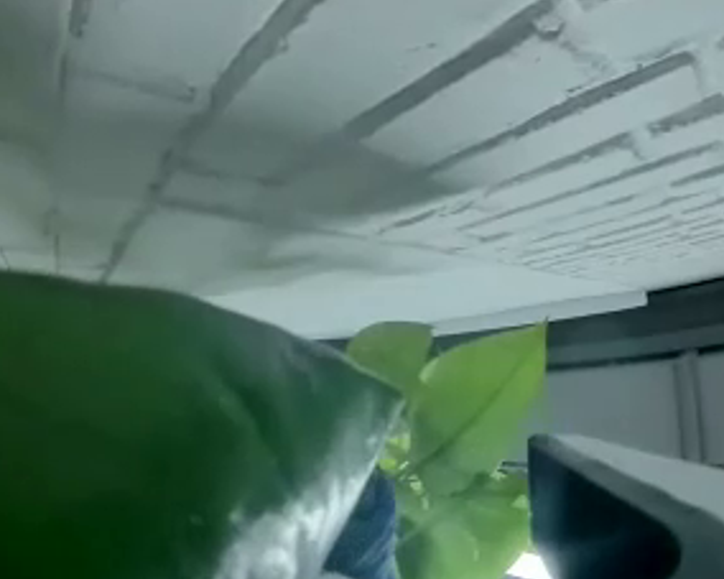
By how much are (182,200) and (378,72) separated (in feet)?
0.61

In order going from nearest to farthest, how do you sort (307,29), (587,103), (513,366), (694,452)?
(307,29) → (587,103) → (513,366) → (694,452)

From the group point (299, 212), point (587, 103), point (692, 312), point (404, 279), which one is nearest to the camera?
point (587, 103)

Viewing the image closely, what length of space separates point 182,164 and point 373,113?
12.1cm

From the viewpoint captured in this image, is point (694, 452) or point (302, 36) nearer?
point (302, 36)

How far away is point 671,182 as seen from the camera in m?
0.28

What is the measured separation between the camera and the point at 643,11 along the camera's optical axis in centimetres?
10.4

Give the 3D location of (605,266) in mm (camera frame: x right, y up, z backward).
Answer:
(517, 42, -720)

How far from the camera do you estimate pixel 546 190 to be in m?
0.29

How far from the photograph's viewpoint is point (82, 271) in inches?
17.78

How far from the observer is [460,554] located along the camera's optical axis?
320 mm

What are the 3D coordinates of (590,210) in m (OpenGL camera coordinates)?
(0.234, 0.079, -0.347)

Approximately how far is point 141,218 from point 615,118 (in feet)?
1.15

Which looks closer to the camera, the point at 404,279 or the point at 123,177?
the point at 123,177

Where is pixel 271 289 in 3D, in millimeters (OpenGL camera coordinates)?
(-150, -1, -635)

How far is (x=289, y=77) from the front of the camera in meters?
0.15

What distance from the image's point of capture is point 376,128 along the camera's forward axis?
19.5cm

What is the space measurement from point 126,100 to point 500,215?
1.030 ft

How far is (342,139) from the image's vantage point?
0.668ft

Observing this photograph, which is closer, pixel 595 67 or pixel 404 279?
pixel 595 67

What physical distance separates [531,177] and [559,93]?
0.348ft

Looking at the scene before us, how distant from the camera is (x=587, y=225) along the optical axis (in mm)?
403

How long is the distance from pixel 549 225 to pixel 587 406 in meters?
2.05
